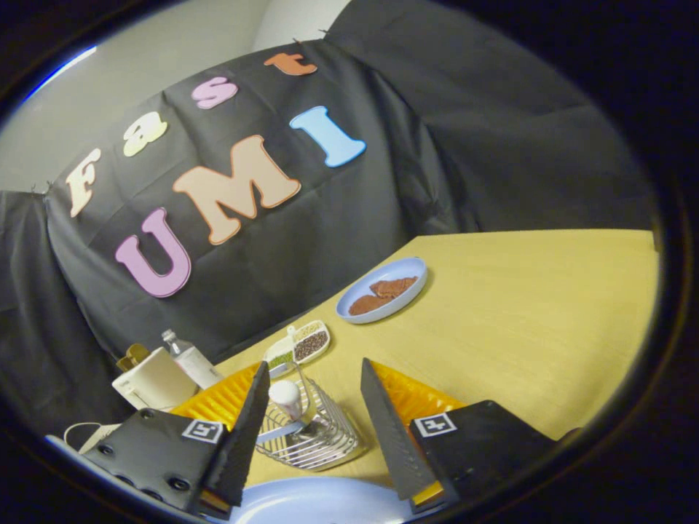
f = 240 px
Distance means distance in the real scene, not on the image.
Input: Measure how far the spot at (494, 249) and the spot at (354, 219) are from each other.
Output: 44.1 centimetres
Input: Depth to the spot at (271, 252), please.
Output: 73.0 centimetres
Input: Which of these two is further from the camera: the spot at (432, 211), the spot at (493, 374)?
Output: The spot at (432, 211)
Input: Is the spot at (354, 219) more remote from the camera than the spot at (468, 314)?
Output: Yes
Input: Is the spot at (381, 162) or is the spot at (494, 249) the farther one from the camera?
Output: The spot at (381, 162)
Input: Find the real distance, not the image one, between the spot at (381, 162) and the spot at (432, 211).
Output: 24.8 centimetres
